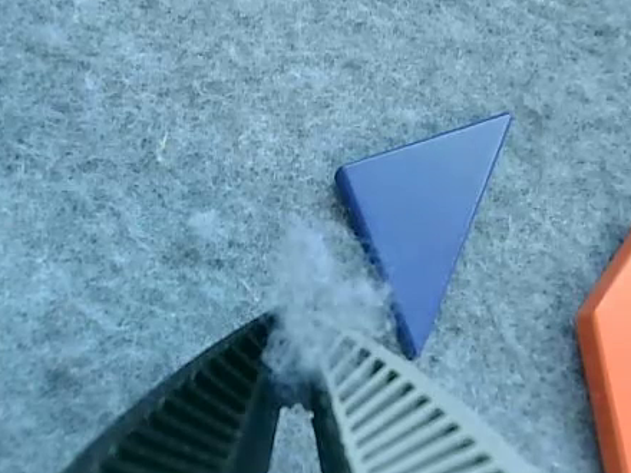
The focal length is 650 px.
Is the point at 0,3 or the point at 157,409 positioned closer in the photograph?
the point at 157,409

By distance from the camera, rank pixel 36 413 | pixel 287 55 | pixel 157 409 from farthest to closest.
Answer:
pixel 287 55, pixel 36 413, pixel 157 409

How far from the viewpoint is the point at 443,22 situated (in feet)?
0.541

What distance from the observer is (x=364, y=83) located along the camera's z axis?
15.8 cm

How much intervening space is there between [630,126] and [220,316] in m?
0.114

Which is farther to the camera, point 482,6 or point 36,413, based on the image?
point 482,6

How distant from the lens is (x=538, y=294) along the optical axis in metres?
0.152

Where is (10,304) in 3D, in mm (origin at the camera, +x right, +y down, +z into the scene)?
(-64, 14, 139)

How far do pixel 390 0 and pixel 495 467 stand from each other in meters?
0.121

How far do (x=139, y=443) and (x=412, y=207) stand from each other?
7.9 centimetres

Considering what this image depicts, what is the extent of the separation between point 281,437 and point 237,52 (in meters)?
0.090

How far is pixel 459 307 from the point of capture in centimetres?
14.9

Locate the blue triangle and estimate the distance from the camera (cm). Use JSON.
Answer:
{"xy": [432, 212], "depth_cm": 14.5}

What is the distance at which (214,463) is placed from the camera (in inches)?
3.51

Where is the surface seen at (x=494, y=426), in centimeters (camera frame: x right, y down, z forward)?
(4.0, 4.2, 14.5)

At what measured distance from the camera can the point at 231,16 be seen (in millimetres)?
159

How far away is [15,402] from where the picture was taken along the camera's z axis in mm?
136

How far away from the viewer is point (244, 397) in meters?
0.105
